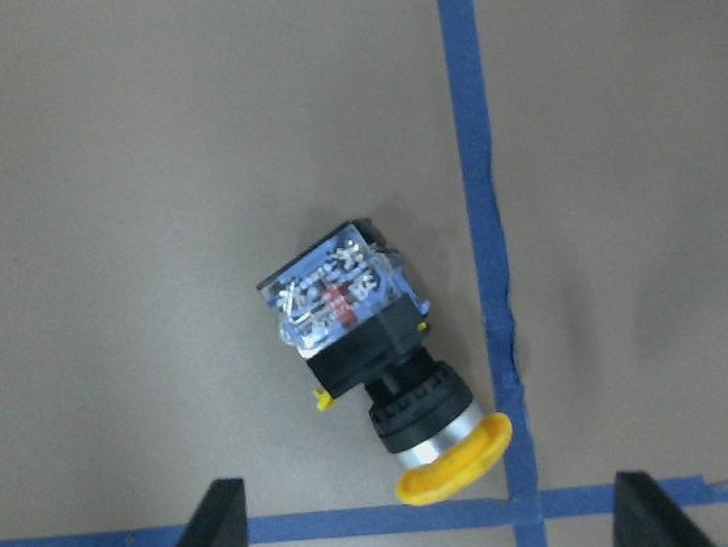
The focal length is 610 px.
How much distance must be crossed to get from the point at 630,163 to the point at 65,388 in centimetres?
19.8

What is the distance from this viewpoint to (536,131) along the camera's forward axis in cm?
17.3

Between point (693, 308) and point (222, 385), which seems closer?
point (693, 308)

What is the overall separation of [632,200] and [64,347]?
190mm

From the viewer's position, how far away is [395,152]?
181mm

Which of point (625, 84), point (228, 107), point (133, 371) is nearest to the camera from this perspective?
point (625, 84)

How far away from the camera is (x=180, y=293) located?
200mm

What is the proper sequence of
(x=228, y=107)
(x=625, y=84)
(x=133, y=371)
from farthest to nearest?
(x=133, y=371) → (x=228, y=107) → (x=625, y=84)

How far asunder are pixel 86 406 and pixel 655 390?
0.615 ft

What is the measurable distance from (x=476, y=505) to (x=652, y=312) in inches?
3.25

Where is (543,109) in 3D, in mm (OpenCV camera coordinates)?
(51, -47, 172)

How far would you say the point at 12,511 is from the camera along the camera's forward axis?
0.226 meters

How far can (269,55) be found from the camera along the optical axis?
0.600ft

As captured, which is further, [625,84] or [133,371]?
[133,371]

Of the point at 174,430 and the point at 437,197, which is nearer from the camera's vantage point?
the point at 437,197

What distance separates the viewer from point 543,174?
17.5cm

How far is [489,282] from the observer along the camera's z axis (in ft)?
0.601

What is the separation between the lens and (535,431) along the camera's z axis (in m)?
0.189

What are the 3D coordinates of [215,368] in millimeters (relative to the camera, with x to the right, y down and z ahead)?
(-49, 32, 203)

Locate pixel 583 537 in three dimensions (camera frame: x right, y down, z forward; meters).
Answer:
(0.070, 0.084, 0.191)

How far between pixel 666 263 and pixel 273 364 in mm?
125

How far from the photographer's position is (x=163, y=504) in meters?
0.215

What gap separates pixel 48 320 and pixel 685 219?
8.11 inches
